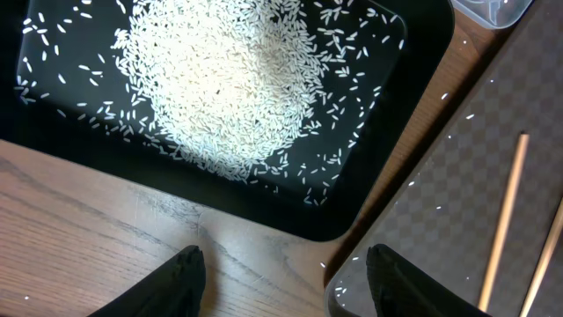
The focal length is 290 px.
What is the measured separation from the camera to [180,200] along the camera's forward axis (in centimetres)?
24.1

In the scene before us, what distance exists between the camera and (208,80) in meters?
0.21

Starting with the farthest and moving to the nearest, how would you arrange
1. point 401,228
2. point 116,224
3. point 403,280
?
point 401,228 > point 116,224 > point 403,280

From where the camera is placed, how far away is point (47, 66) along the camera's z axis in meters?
0.20

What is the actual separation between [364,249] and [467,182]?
4.46 inches

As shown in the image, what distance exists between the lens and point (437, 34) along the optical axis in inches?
7.51

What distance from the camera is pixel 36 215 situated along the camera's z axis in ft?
0.76

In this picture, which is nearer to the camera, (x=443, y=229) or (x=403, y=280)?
(x=403, y=280)

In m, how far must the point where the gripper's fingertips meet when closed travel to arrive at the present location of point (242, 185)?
0.15

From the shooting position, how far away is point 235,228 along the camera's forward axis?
0.836 feet

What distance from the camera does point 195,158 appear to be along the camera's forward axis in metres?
0.23

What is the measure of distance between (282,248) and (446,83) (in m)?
0.20

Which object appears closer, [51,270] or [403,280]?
[403,280]

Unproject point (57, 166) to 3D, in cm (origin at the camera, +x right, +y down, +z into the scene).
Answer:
(-17.7, 0.6, 22.1)

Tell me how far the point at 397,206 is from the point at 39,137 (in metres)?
0.29

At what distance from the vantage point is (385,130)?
0.706ft

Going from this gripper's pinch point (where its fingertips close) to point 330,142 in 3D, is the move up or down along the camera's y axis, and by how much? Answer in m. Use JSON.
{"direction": "up", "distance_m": 0.048}

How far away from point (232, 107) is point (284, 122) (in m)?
0.04

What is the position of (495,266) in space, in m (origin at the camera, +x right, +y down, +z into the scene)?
(0.221, 0.112, 0.296)

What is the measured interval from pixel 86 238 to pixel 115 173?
3.42 inches

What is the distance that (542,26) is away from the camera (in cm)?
22.6

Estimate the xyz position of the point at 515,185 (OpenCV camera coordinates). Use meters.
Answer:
(0.219, 0.025, 0.268)

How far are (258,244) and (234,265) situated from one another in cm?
3.1

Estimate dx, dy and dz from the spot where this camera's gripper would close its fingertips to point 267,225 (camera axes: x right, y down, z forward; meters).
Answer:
(-0.011, 0.016, 0.119)

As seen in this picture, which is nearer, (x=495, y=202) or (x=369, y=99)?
(x=369, y=99)

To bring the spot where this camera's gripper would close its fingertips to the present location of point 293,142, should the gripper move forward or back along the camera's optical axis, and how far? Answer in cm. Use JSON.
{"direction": "forward", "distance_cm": 13.8}

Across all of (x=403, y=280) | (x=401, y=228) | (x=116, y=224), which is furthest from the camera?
(x=401, y=228)
